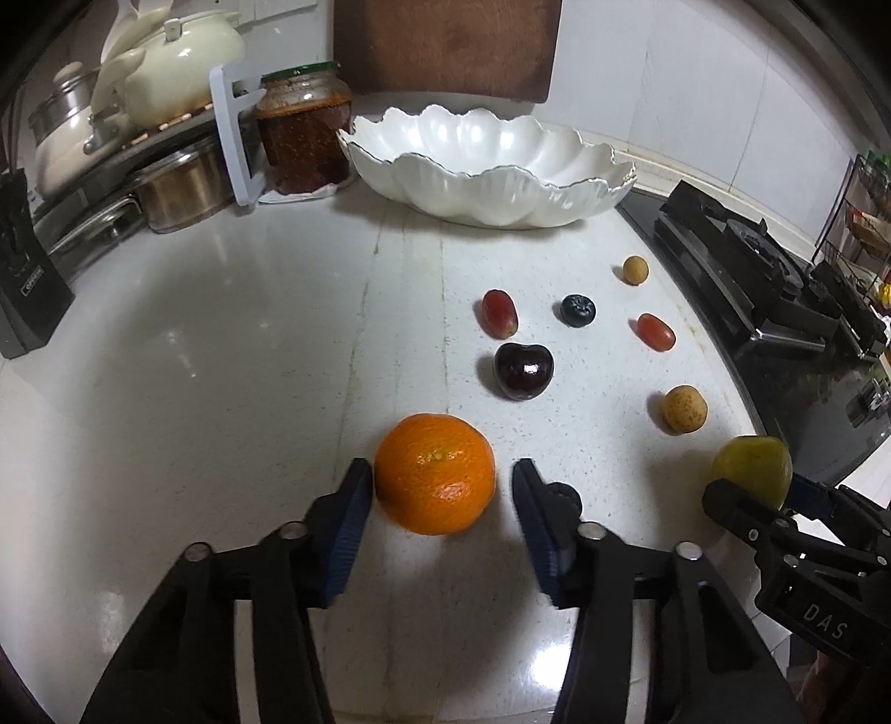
On which side should I place a label so it stays clear of the jar, left or right?
right
Swinging the camera to the right, is the jar lost from view later or earlier than the middle of the current shot?
earlier
If the orange at (434,466) were put where the jar is and the jar where the orange at (434,466) is, would the jar be moving away from the camera?
no
